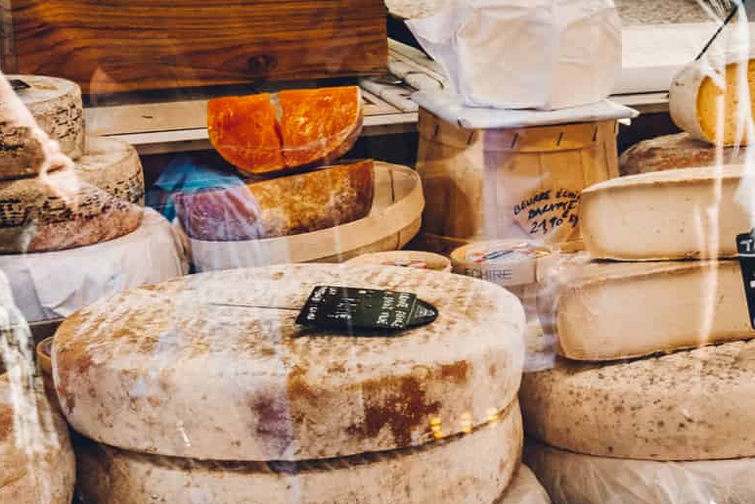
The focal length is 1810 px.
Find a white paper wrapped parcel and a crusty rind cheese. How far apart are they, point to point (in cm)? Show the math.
White paper wrapped parcel: at (526, 30), depth ≈ 156.3 cm
Crusty rind cheese: at (286, 371), depth ≈ 136.5 cm
Difference in the image plane ≈ 33.6 cm
Depth difference = 156.3 - 136.5 = 19.8 cm
Total distance = √(difference in the image plane² + depth difference²) = √(33.6² + 19.8²) = 39.0 cm
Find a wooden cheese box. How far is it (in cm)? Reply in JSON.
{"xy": [175, 15], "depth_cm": 140.4}
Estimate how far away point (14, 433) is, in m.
1.366
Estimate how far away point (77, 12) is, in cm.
138.5
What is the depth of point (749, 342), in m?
1.599
